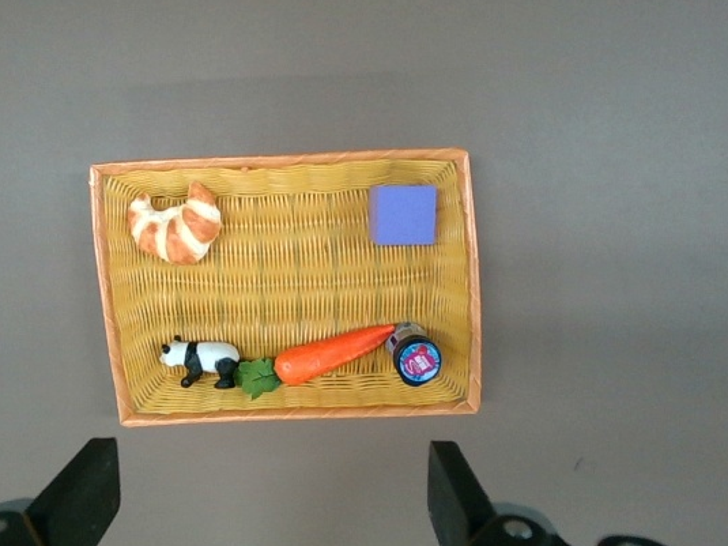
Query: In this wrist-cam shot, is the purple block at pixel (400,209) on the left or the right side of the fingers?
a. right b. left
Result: a. right
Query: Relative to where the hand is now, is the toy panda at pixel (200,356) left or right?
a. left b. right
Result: a. left
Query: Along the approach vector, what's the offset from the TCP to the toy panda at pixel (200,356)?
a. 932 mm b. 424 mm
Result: b. 424 mm
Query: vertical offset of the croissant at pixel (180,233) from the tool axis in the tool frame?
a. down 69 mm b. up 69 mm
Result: b. up 69 mm
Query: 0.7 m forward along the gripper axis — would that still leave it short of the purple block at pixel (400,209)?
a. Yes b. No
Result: b. No
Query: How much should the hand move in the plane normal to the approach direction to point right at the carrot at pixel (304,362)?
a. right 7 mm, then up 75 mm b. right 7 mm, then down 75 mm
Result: b. right 7 mm, then down 75 mm
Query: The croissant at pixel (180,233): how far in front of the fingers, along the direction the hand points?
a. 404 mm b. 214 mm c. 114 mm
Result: a. 404 mm
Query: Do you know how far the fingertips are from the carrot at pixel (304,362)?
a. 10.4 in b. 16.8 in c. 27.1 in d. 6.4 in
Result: b. 16.8 in
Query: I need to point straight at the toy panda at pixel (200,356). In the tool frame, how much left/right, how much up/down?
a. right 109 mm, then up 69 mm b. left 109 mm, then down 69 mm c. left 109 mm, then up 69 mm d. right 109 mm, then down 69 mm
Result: b. left 109 mm, then down 69 mm
